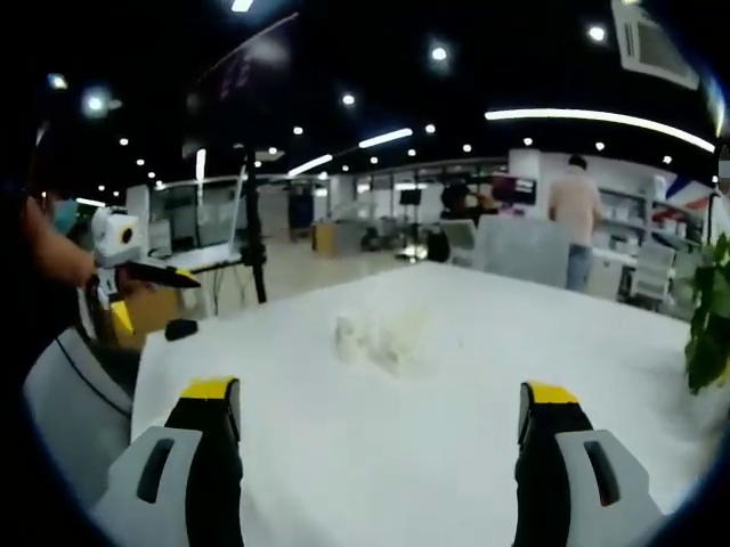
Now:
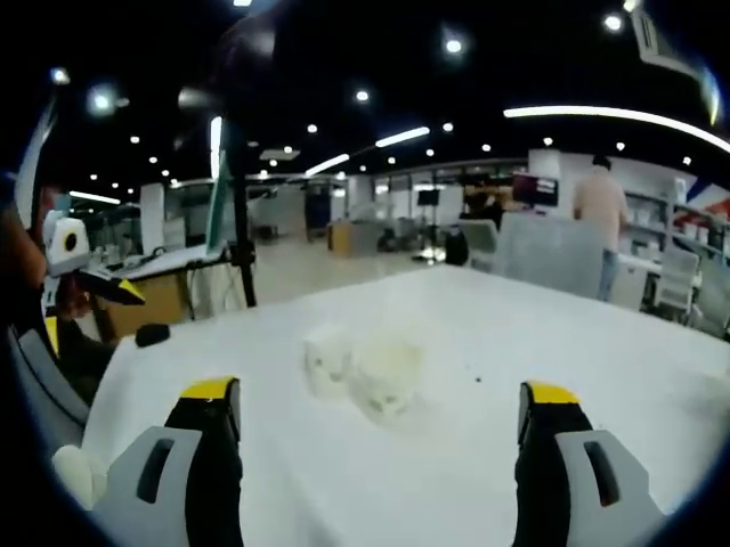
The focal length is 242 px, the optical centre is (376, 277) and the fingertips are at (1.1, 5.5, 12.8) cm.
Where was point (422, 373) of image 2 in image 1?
[415, 361]
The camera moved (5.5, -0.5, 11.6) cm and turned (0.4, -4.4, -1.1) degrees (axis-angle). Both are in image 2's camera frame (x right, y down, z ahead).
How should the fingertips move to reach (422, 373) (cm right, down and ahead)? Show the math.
In image 1: (415, 361)
Lens distortion: too large to triangulate
Estimated depth ≈ 33.1 cm
Right of the camera ≈ 6.8 cm
Down from the camera ≈ 14.1 cm
From the fingertips = (right, down, depth) − fingertips = (6.8, 14.1, 33.1) − (1.1, 5.5, 12.8) = (5.7, 8.6, 20.3) cm
Between the fingers? no
